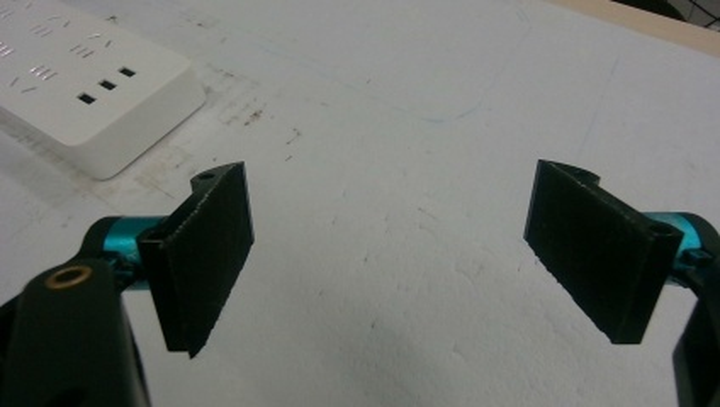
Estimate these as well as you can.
- Find the depth of the spot at pixel (420, 160). Tell me briefly.
- About 22.2 cm.
- Is the spot at pixel (365, 41) in excess of 57 cm from the lens? Return a boolean.
- false
- The spot at pixel (685, 389) or the spot at pixel (29, 144): which one is farther away from the camera? Answer in a sentence.
- I'd go with the spot at pixel (29, 144).
